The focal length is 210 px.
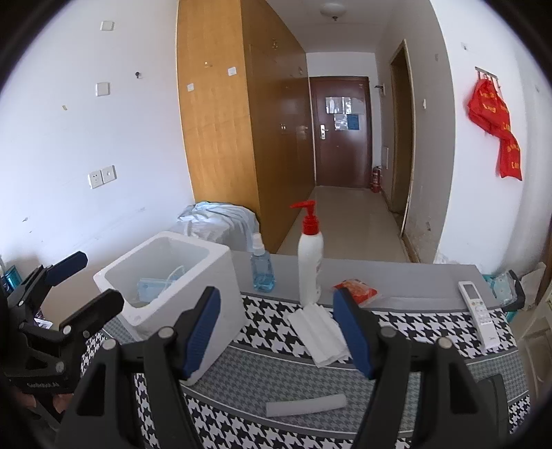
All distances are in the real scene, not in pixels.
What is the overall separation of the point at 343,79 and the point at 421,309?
372.9cm

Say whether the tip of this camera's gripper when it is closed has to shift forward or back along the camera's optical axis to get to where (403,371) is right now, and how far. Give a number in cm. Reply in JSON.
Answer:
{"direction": "back", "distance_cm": 7.9}

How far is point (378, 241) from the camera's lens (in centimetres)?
193.4

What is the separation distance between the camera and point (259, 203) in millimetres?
1500

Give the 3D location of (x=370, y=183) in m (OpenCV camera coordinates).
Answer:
(1.671, -0.925, 3.436)

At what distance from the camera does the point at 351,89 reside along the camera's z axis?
276.1 centimetres

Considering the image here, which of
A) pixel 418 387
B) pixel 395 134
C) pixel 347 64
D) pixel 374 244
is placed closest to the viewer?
pixel 418 387

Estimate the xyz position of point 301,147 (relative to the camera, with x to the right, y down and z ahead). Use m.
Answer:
(0.325, -1.154, 2.606)

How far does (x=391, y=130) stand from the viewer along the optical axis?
228.8 centimetres

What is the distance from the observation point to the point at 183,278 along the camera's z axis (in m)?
0.24

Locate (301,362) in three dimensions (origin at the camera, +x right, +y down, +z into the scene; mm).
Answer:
(38, 196, 281)

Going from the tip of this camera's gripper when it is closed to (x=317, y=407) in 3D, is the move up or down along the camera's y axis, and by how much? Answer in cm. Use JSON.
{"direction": "down", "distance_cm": 18.9}

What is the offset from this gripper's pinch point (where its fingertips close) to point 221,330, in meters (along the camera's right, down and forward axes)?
(-0.087, 0.111, 0.168)

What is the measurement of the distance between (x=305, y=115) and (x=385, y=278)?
295.0cm

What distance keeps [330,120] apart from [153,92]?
293.7 cm

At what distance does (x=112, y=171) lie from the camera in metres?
0.89

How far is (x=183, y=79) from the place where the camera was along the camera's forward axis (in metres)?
1.16

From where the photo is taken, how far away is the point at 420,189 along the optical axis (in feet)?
4.70

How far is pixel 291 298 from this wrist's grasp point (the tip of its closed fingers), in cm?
29.9

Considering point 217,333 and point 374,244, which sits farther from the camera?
point 374,244

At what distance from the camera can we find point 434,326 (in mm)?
283

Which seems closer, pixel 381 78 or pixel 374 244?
pixel 374 244

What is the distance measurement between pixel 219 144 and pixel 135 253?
1252 millimetres

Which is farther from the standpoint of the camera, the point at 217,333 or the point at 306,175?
the point at 306,175

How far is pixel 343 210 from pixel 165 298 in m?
2.69

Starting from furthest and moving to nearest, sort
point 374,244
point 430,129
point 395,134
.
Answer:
point 395,134 > point 374,244 > point 430,129

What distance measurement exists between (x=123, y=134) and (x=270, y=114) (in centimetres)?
112.3
